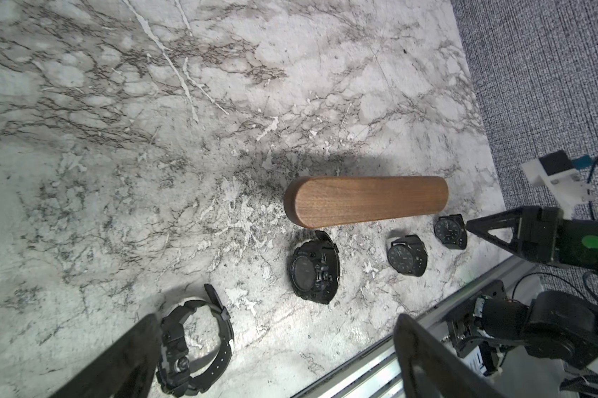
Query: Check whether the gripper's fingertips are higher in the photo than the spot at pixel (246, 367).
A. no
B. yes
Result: B
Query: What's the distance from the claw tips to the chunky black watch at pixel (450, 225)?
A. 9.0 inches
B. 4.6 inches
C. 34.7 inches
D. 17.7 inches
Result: D
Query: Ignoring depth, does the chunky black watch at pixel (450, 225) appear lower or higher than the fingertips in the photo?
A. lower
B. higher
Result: B
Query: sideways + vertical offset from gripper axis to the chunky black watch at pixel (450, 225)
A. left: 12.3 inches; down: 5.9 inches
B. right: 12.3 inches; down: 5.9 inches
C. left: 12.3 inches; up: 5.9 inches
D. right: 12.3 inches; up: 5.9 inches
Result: B
